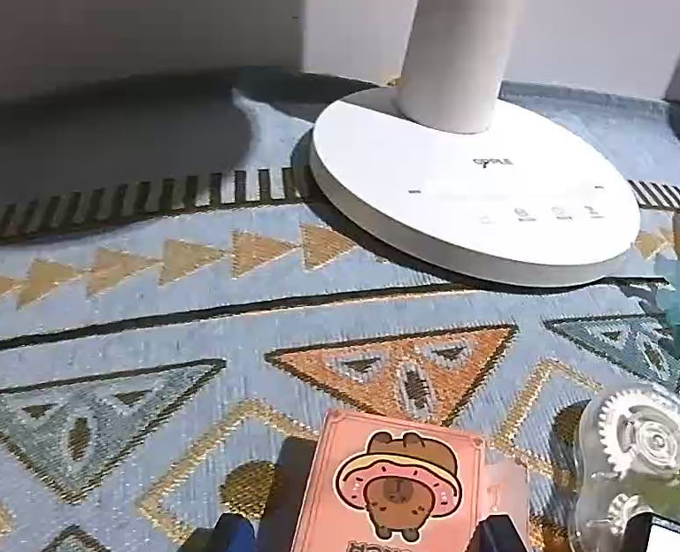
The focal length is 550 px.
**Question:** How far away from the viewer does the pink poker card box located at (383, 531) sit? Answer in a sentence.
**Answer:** That's 10.2cm.

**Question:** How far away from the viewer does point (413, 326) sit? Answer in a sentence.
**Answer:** That's 17.8cm.

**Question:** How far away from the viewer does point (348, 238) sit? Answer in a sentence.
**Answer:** That's 20.9cm.

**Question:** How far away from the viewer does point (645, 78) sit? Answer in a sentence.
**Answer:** That's 33.9cm.

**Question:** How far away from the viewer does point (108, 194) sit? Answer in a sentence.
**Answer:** That's 22.1cm.

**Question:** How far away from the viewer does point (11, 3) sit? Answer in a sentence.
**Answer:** That's 22.7cm.

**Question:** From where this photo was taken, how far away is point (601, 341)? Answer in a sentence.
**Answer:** I'd say 18.4cm.

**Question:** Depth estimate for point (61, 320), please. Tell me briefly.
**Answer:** Approximately 16.6cm.

